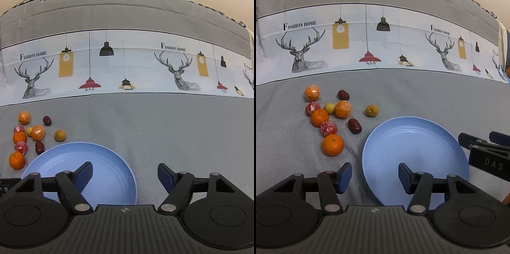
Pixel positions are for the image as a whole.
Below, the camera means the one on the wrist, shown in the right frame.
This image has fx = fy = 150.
Can you tell me whether the spot at pixel column 414, row 127 or the spot at pixel column 284, row 182 is closer to the camera?
the spot at pixel column 284, row 182
Which is at less depth: the yellow-green fruit at column 372, row 111 or the bare orange at column 332, row 145?
the bare orange
How much distance separates the camera from the blue plate at column 419, row 141? Answer in inches.
about 11.4 in
Which is nearer to the camera, would you say: the spot at pixel column 499, row 116 or the spot at pixel column 310, row 187?
the spot at pixel column 310, row 187
Say whether the spot at pixel column 317, row 113 is located less than 5.8 in from the camera that shot this. Return a boolean.
false
